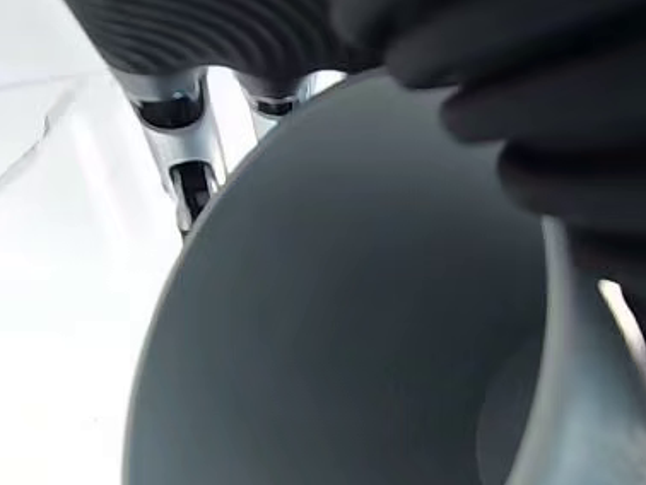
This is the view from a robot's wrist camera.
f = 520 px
1. I need the depth offset of pixel (x=46, y=409) relative to pixel (x=393, y=127), please. No need to be exact. Tell me briefly.
How much farther pixel (x=46, y=409) is than pixel (x=393, y=127) from the camera: 23 in.
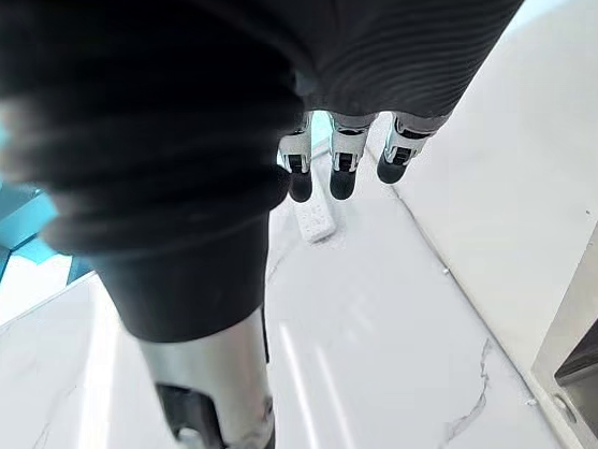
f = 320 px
2. I need the depth offset of pixel (x=83, y=413) relative to pixel (x=225, y=378), please. No need to be exact. Tell me briefly.
How much farther pixel (x=83, y=413) is than pixel (x=225, y=378) from the camera: 22 in.
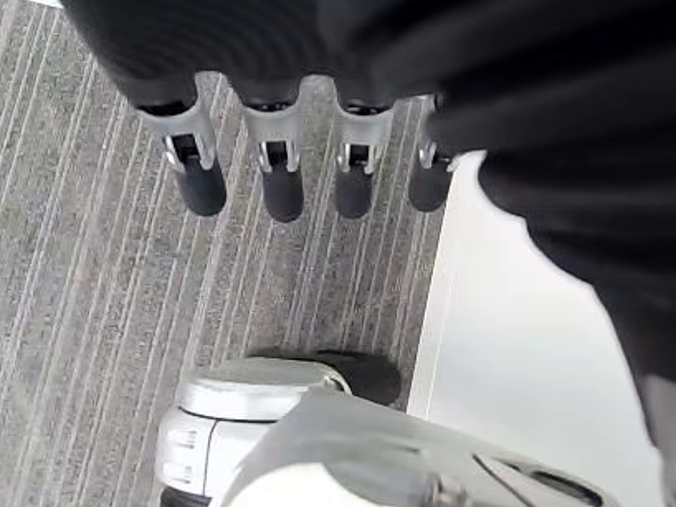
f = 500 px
3. I need the depth offset of pixel (x=126, y=324) relative to pixel (x=460, y=58), please. No need to be exact. Tell me briefly.
How much farther pixel (x=126, y=324) is than pixel (x=460, y=58) from the camera: 21 in.
